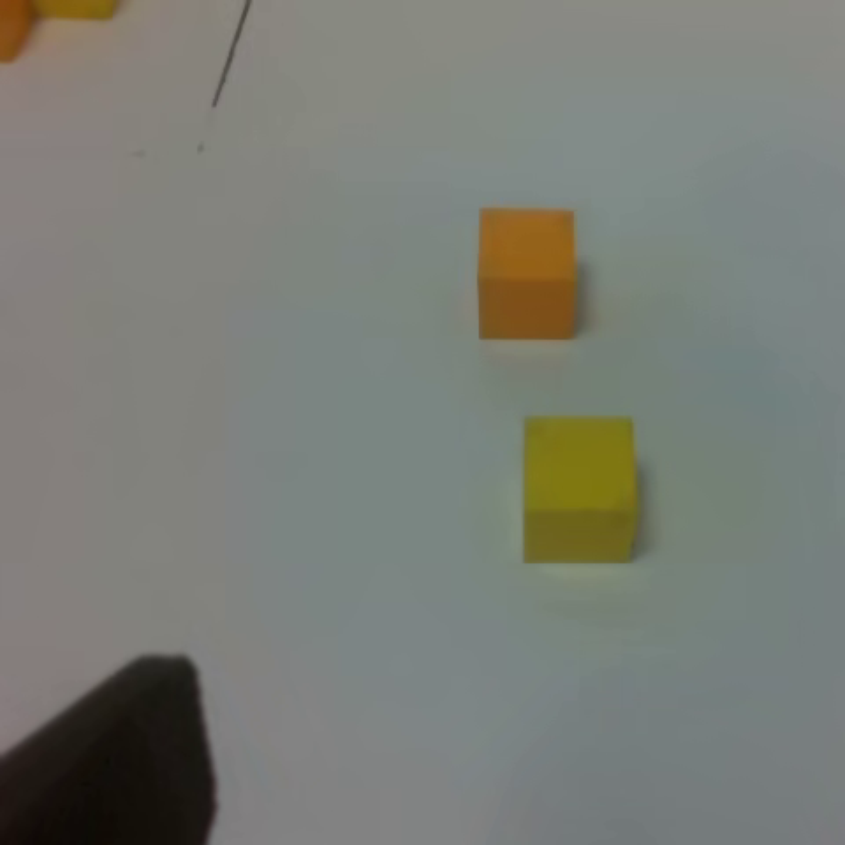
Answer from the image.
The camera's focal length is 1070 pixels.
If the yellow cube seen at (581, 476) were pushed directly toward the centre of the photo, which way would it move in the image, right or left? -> left
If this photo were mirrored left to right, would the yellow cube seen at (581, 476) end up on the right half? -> no
